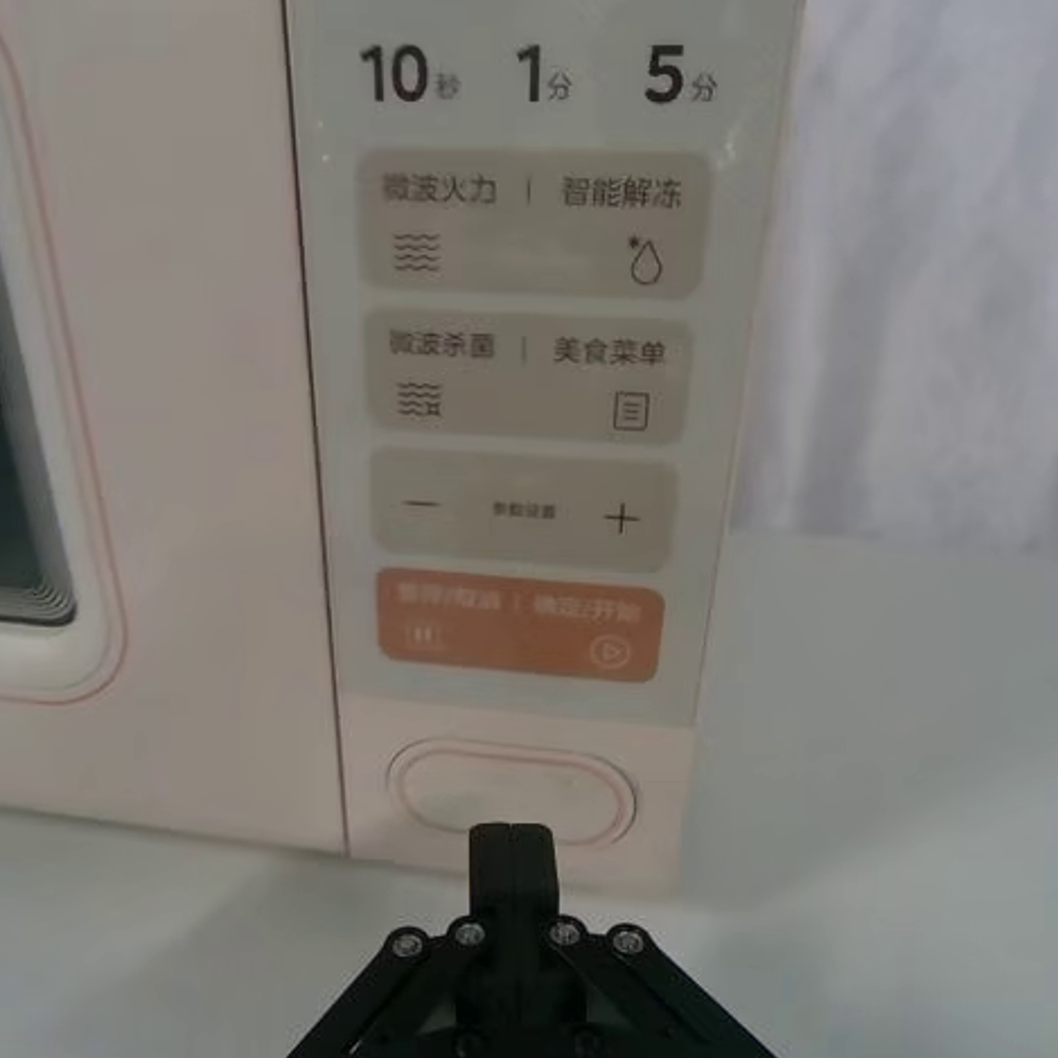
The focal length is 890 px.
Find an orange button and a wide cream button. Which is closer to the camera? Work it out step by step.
Orange button: at (529, 628), depth ≈ 18.2 cm
Wide cream button: at (513, 792), depth ≈ 20.4 cm
Compare the depths: 18.2 < 20.4
Closer to the camera: orange button
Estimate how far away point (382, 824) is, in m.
0.216
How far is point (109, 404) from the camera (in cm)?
17.6
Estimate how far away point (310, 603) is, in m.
0.189
